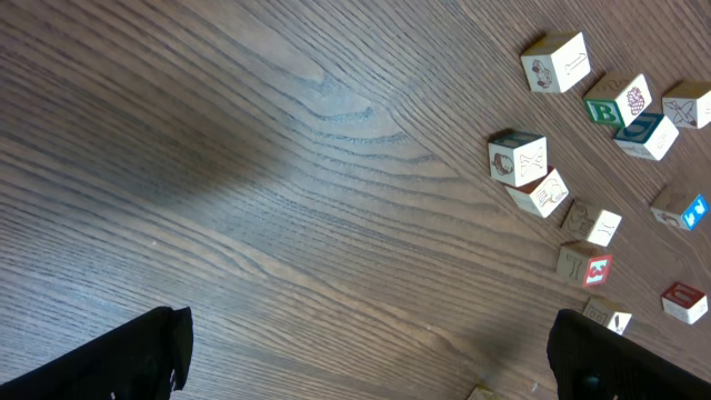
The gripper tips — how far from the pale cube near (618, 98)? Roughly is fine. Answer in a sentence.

The pale cube near (618, 98) is located 30 centimeters from the end effector's fingertips.

